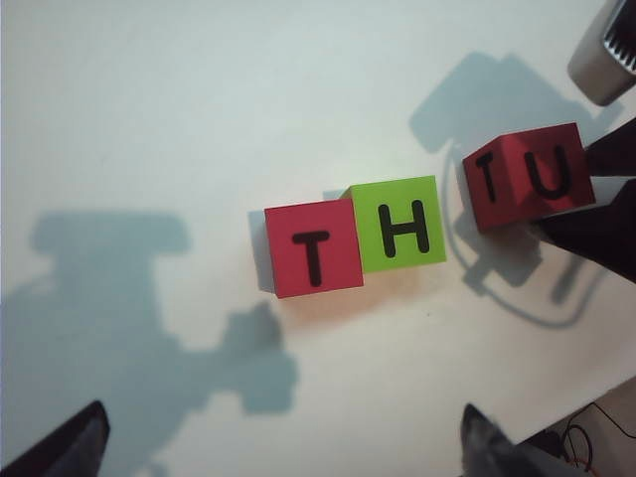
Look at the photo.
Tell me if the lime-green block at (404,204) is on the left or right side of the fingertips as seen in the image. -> right
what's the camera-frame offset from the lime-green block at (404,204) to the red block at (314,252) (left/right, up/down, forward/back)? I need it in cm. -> left 5.2 centimetres, down 2.8 centimetres and back 1.2 centimetres
